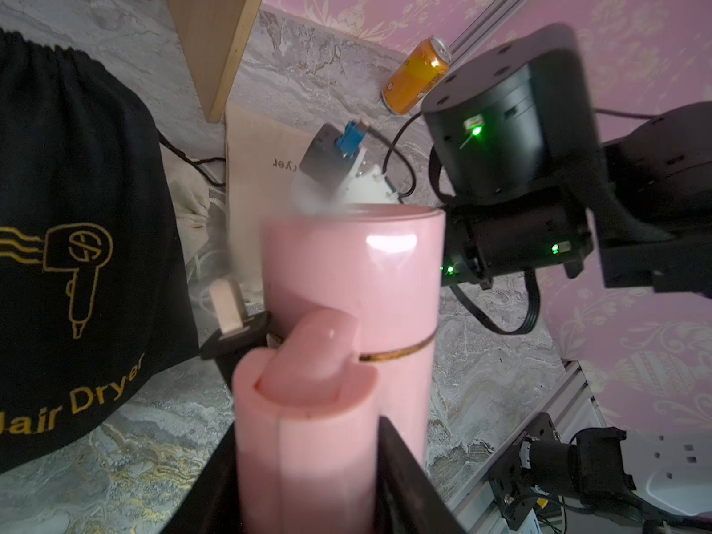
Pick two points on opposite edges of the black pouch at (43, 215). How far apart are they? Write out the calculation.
Real size ~ 20.1 cm
Edge pixels: (43, 46), (43, 455)
Apparent size = 455 - 46 = 409 px
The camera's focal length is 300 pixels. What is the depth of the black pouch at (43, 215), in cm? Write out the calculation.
Depth = focal length * real size / apparent size = 300 * 20.1 / 409 = 14.7 cm
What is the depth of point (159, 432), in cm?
24.4
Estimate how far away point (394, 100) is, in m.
0.552
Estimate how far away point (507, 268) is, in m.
0.190
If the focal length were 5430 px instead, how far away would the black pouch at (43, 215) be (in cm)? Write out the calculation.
Depth = focal length * real size / apparent size = 5430 * 20.1 / 409 = 266.9 cm
